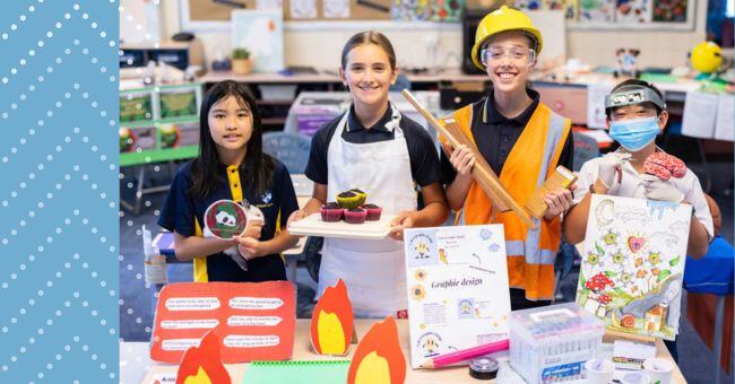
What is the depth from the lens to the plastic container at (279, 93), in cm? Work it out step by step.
Opposite edges: (258, 88), (297, 88)
Physical span parallel to the image plane: about 33.2 cm
Span in the image = 297 - 258 = 39 px
Focal length: about 750 px
Depth = focal length * physical span / span in the image = 750 * 33.2 / 39 = 638.5 cm
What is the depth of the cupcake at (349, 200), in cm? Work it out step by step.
Opposite edges: (336, 198), (359, 198)
Physical span parallel to the image plane: about 5.8 cm
Span in the image = 359 - 336 = 23 px
Depth = focal length * physical span / span in the image = 750 * 5.8 / 23 = 189.1 cm
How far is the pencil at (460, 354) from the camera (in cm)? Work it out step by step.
Opposite edges: (422, 366), (509, 344)
Physical span parallel to the image plane: about 21.6 cm
Span in the image = sqrt((509 - 422)^2 + (366 - 344)^2) = 90 px
Depth = focal length * physical span / span in the image = 750 * 21.6 / 90 = 180.0 cm
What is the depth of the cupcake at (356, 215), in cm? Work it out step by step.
Opposite edges: (343, 215), (366, 215)
Physical span parallel to the image plane: about 5.7 cm
Span in the image = 366 - 343 = 23 px
Depth = focal length * physical span / span in the image = 750 * 5.7 / 23 = 185.9 cm
